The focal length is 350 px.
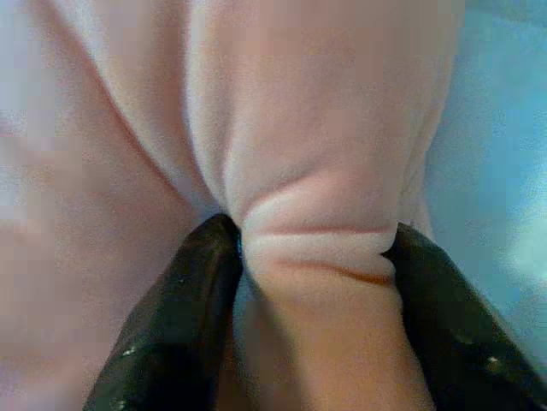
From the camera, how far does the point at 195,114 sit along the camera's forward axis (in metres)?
0.07

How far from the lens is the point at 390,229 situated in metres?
0.07

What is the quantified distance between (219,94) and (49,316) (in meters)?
0.07

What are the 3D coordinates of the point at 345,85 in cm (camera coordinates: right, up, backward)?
(1.3, 2.1, -6.2)

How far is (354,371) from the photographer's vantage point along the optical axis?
66 mm

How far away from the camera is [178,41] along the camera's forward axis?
2.54 inches

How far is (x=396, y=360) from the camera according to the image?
67 millimetres

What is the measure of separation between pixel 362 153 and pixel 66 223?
2.73 inches

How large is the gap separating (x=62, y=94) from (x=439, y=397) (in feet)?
0.32

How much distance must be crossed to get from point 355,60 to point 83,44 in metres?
0.05

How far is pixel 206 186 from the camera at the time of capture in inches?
3.22

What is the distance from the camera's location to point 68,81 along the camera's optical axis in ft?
0.24

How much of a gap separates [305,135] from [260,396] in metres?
0.06

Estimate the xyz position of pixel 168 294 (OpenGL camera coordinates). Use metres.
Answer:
(-0.020, -0.018, -0.068)

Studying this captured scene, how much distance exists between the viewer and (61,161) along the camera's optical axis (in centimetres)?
7.9

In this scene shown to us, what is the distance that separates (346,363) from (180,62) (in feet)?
0.22

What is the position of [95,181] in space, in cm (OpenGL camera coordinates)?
(-4.1, 0.5, -8.1)

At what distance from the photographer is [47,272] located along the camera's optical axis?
0.271 ft
